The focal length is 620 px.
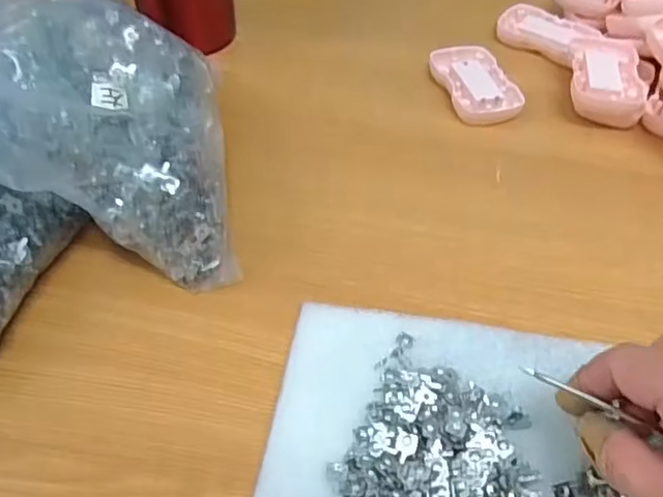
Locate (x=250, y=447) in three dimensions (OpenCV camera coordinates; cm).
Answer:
(-4.2, 10.2, 31.7)

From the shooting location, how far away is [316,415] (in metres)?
0.316

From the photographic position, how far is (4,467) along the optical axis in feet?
1.013

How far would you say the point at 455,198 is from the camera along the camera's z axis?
44.0 centimetres

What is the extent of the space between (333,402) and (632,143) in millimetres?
334

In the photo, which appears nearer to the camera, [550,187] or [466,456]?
[466,456]

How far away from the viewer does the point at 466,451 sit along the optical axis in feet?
0.996

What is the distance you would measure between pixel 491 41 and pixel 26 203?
42.6 centimetres

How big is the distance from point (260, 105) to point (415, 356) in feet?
0.833

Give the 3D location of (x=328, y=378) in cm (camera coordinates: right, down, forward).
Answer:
(-0.1, 6.9, 32.9)

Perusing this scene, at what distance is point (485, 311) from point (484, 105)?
7.83 inches

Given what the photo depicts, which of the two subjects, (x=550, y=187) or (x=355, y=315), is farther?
(x=550, y=187)

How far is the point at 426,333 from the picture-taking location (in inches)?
13.98

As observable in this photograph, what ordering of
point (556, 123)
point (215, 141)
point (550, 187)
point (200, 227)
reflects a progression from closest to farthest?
point (200, 227) → point (215, 141) → point (550, 187) → point (556, 123)

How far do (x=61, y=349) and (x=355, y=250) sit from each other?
7.29 inches

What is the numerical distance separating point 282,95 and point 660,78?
12.45 inches

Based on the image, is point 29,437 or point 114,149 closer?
point 29,437

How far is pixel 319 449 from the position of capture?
30.5cm

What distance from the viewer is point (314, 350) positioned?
340mm

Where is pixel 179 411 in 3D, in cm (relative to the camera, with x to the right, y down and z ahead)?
(-8.0, 8.6, 32.5)

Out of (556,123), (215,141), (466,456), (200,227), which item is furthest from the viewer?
(556,123)

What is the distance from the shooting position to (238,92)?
50.2cm

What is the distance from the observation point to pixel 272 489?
0.292 m
